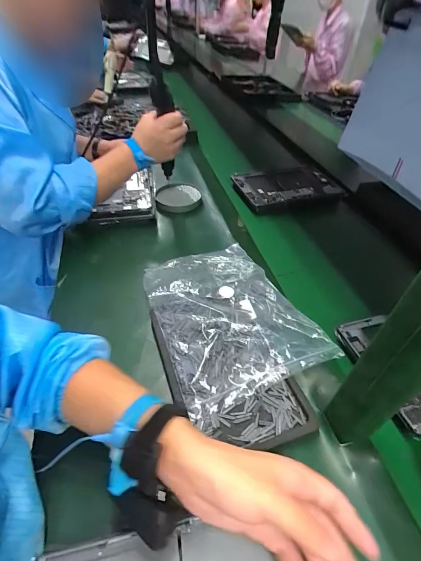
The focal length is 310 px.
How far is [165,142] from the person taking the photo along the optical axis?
61.0cm

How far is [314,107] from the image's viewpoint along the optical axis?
4.286 ft

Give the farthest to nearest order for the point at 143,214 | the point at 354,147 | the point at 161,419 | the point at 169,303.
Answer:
the point at 354,147 > the point at 143,214 > the point at 169,303 > the point at 161,419

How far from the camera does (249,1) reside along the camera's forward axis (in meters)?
2.209

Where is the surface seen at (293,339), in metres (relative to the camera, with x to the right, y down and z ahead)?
(0.120, 0.085, 0.448)

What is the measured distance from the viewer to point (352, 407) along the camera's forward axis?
32.2 cm

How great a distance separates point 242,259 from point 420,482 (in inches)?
15.62

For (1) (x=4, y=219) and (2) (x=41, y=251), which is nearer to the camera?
(1) (x=4, y=219)

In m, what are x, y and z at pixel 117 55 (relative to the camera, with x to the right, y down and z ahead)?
(-0.373, -0.906, 1.248)

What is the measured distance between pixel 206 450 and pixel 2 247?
2.160ft

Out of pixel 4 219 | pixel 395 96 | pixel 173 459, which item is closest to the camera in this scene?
pixel 173 459

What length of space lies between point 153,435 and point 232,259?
38.9 cm

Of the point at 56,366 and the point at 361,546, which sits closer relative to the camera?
the point at 361,546

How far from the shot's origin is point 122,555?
0.277 m

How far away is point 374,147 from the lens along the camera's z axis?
0.888 m

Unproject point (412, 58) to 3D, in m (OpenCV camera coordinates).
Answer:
(0.432, -0.477, 0.664)

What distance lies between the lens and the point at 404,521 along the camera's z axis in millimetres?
314

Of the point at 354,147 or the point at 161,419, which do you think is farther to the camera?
the point at 354,147

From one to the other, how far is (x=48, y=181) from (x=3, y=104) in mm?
124

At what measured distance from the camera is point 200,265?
55.7 centimetres

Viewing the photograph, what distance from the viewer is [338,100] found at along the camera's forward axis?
138.7cm

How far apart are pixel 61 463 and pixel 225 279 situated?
1.125ft

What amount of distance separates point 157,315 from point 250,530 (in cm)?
29.0
